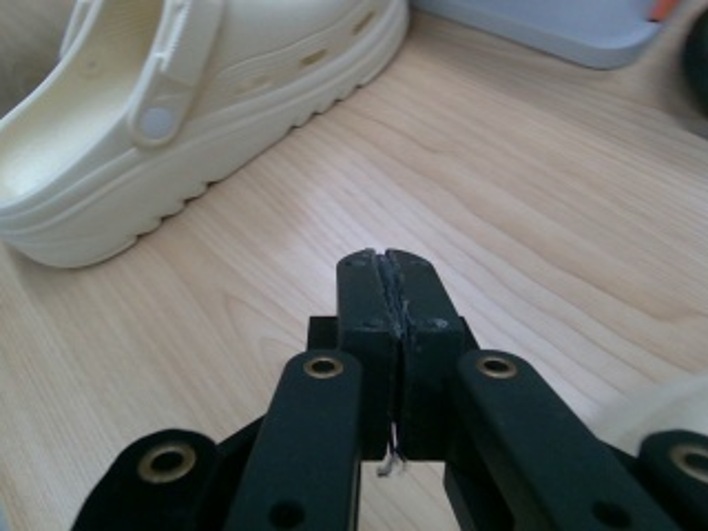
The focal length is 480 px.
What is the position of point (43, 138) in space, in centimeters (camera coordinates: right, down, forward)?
(-16.7, -6.9, 25.3)

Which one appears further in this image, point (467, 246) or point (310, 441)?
point (467, 246)

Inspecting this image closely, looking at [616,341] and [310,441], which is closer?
[310,441]

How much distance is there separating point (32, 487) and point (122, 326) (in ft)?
0.248

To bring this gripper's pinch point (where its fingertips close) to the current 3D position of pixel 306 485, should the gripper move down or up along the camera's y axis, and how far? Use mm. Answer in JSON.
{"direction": "down", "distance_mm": 17}

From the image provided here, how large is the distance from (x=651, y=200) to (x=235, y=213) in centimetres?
19.8

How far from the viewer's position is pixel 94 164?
21.6cm

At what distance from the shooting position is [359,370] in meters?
0.072

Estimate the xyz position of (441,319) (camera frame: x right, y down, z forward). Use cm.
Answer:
(1.5, 0.9, 8.1)

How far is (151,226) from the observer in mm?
252

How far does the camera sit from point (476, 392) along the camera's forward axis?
0.221ft

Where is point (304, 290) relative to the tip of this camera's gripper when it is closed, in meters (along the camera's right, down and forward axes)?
(-0.029, 0.005, 0.110)

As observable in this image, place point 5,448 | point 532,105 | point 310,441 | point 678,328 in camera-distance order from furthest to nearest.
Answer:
point 532,105 → point 5,448 → point 678,328 → point 310,441

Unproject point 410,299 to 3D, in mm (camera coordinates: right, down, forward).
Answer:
(10, 6, 87)

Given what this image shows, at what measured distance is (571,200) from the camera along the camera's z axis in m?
0.223

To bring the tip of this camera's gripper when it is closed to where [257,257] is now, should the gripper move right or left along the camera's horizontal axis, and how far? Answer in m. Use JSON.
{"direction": "left", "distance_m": 0.053}

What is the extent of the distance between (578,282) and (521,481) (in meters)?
0.168

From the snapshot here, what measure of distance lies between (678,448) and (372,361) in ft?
0.139

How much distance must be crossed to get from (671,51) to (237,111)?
0.231 m

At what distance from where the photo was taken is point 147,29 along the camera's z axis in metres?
0.260

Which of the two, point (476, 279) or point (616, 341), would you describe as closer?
point (616, 341)

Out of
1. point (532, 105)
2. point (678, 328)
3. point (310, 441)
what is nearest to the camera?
point (310, 441)

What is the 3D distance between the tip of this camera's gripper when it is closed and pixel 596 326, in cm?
12.1

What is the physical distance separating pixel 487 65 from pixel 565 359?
17.6 centimetres

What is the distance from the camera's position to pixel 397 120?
0.267 m

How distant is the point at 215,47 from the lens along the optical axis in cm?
21.7

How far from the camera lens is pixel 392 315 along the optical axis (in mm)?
86
